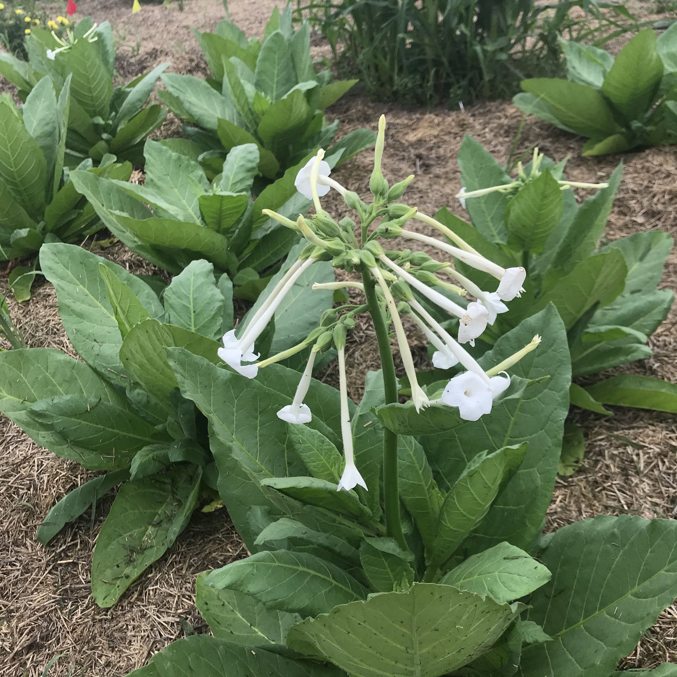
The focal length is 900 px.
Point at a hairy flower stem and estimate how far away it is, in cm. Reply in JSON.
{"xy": [388, 399], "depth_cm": 55.3}
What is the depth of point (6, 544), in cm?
82.5
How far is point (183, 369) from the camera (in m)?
0.598
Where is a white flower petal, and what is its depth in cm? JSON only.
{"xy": [468, 395], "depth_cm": 46.9}
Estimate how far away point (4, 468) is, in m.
0.894
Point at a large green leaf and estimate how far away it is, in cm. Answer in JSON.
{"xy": [516, 430], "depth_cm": 66.4}
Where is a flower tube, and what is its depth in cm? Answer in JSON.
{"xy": [347, 432], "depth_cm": 52.3}
